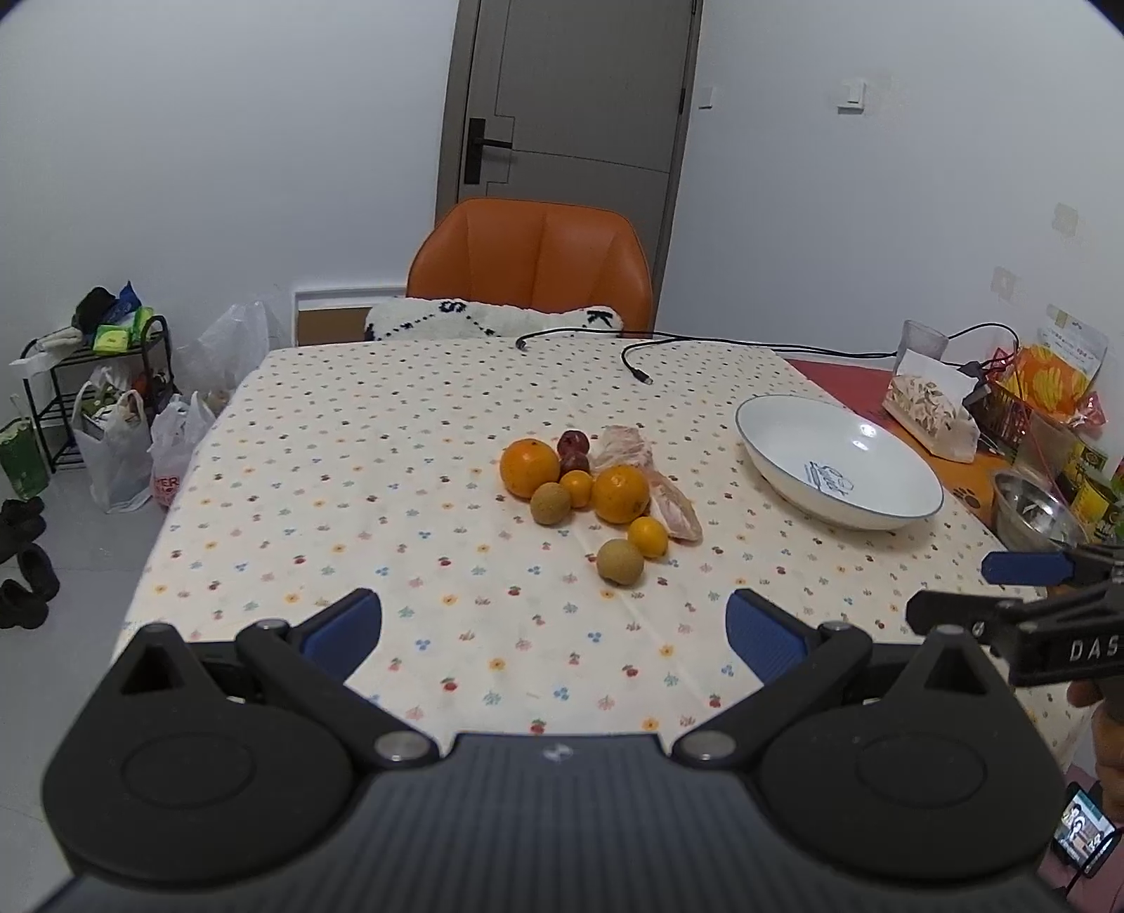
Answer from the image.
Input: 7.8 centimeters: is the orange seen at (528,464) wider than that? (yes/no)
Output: no
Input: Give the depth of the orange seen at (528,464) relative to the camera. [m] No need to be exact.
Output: 0.35 meters
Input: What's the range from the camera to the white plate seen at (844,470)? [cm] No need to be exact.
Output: 45 centimeters
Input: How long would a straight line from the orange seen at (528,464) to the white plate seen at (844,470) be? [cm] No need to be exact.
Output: 31 centimeters
